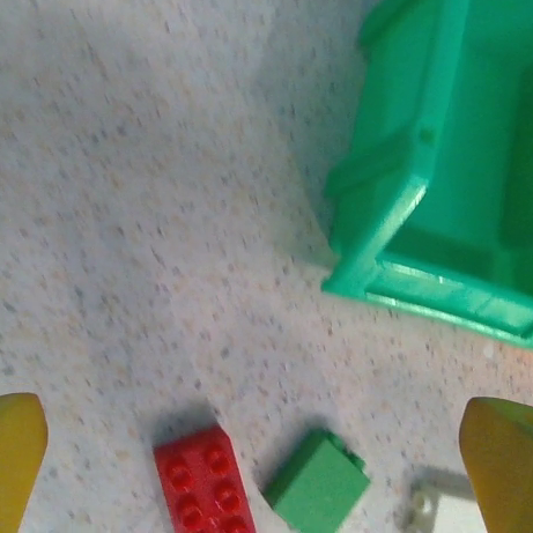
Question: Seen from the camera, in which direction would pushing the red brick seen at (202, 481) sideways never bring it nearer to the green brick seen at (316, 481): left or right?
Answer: left

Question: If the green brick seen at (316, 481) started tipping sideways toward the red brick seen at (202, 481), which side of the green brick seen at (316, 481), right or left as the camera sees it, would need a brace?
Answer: left

